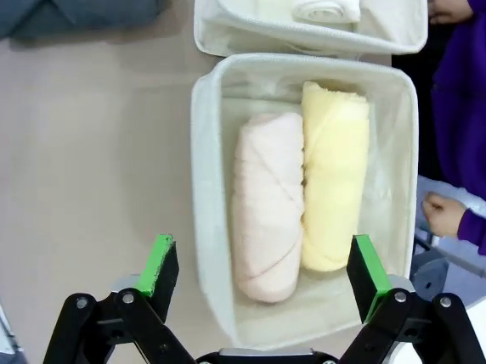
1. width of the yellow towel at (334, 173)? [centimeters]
In reality, the yellow towel at (334, 173) is 6.9 centimeters wide.
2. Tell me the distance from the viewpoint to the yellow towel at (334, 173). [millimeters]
The z-distance from the camera to the yellow towel at (334, 173) is 326 millimeters.
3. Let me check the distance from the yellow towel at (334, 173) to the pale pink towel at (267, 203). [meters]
The distance from the yellow towel at (334, 173) to the pale pink towel at (267, 203) is 0.079 meters.
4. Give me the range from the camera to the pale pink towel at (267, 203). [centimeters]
Seen from the camera, the pale pink towel at (267, 203) lies at a depth of 32.0 centimeters.
